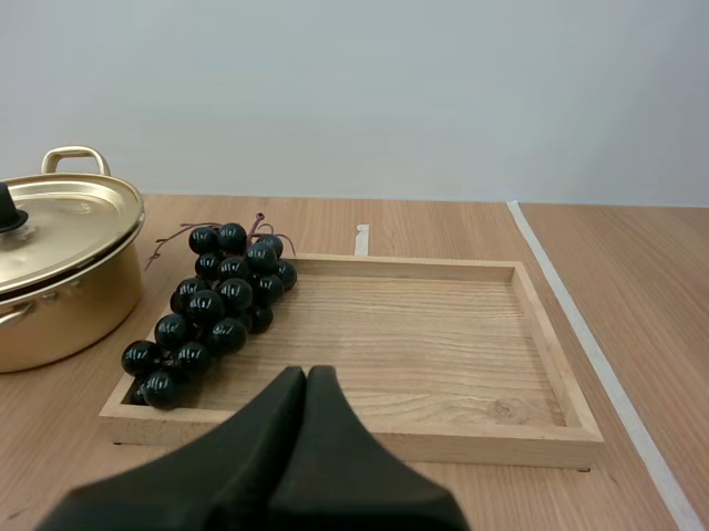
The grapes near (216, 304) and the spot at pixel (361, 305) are 11.3 cm apart.
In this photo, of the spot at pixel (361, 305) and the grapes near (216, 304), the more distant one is the spot at pixel (361, 305).
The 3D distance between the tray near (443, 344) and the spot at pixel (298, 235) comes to 19.0 cm.
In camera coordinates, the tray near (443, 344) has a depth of 28.7 cm.
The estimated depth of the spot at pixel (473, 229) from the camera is 42.6 cm.
